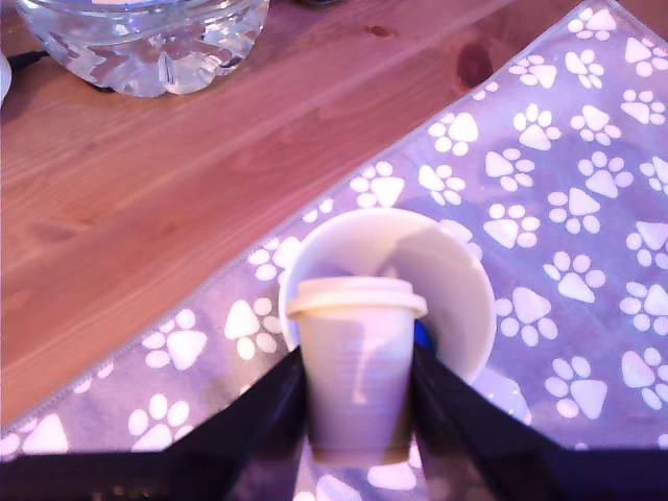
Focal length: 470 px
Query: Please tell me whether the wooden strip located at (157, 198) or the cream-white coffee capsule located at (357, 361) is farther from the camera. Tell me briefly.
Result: The wooden strip is the more distant one.
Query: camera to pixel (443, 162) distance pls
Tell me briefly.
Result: Maybe 262 millimetres.
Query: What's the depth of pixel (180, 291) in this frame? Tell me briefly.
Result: About 222 millimetres from the camera.
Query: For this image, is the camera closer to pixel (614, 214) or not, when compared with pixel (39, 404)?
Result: no
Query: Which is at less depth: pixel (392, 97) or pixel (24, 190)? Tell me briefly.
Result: Pixel (24, 190) is the nearer one.
